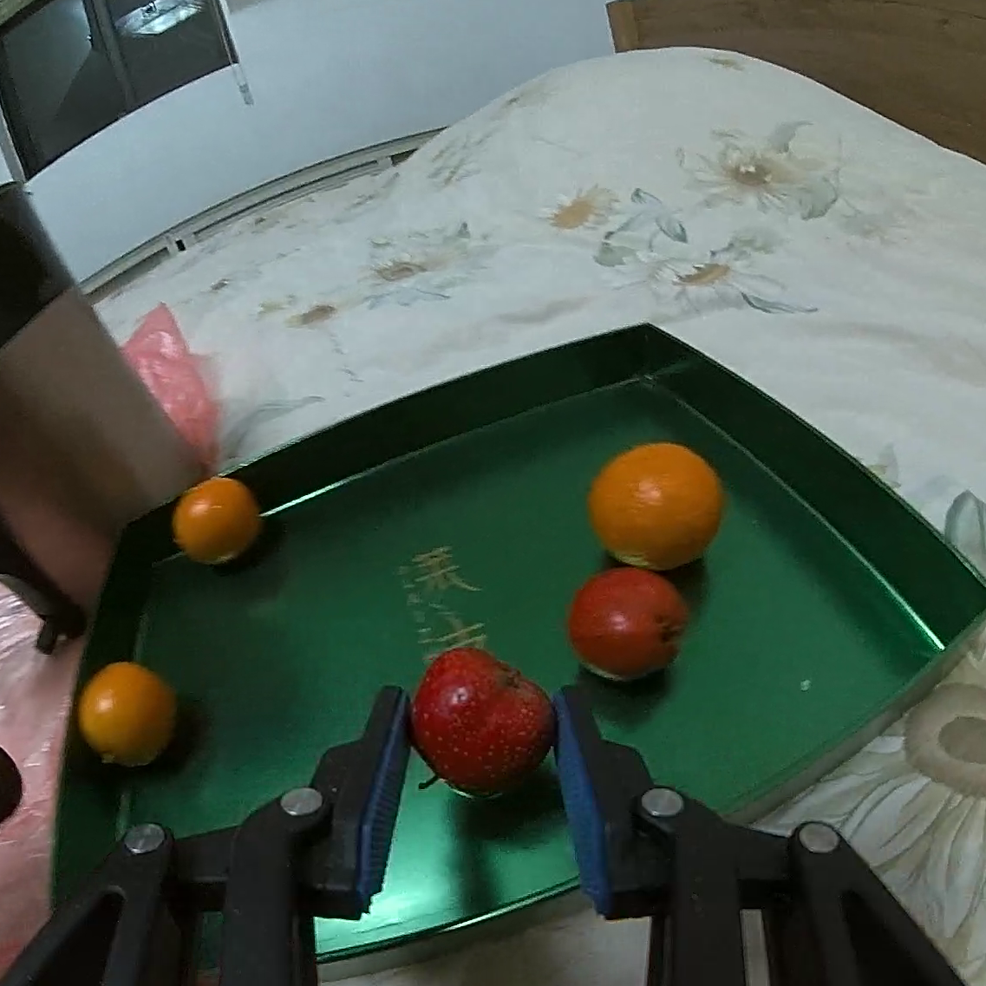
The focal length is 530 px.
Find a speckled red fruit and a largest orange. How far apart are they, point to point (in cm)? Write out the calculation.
Speckled red fruit: pixel (483, 733), depth ≈ 10.2 cm
Largest orange: pixel (654, 503), depth ≈ 15.6 cm
Gap across the image ≈ 7.4 cm
Depth gap = 15.6 − 10.2 = 5.4 cm
Distance = √(gap across the image² + depth gap²) = √(7.4² + 5.4²) = 9.2 cm
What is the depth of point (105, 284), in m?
1.431
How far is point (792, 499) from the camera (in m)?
0.188
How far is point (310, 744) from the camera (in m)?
0.160
